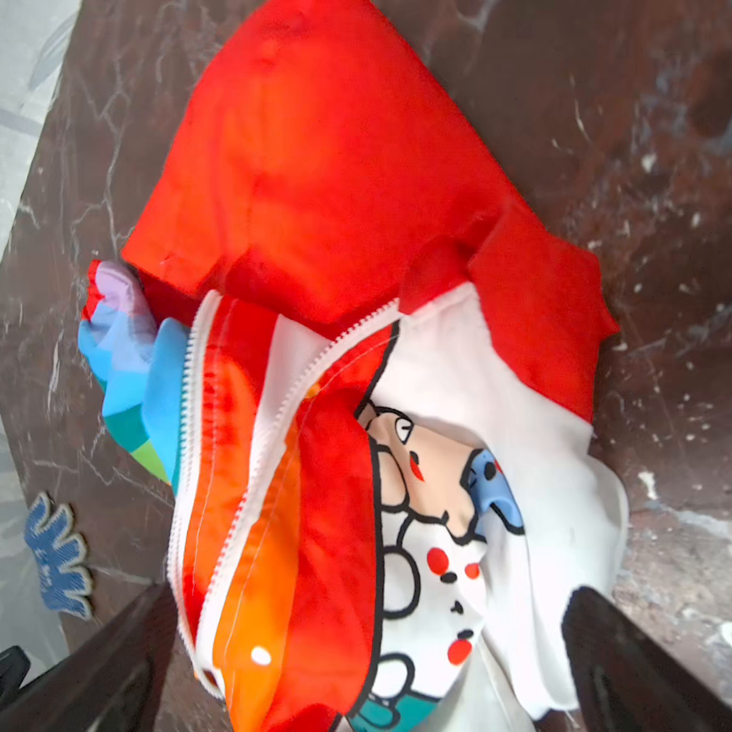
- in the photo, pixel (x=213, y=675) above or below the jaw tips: below
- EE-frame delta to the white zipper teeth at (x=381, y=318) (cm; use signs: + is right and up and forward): 1, 2, 11
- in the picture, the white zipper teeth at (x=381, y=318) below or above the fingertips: above
